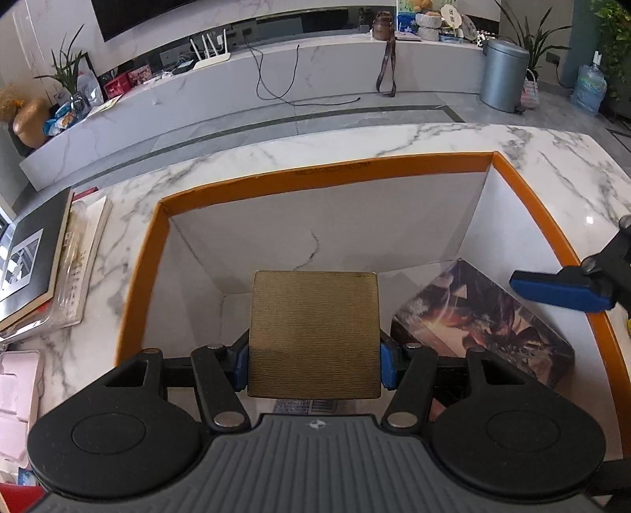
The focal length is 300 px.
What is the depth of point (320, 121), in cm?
120.5
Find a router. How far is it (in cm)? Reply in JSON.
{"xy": [212, 61], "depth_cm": 114.9}
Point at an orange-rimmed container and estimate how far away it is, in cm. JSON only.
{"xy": [335, 174], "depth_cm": 15.5}
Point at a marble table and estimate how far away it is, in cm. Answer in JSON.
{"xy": [394, 138], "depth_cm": 36.1}
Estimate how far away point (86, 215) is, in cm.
31.0
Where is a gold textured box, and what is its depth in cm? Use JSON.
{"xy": [316, 332], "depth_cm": 11.8}
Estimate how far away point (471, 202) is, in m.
0.179
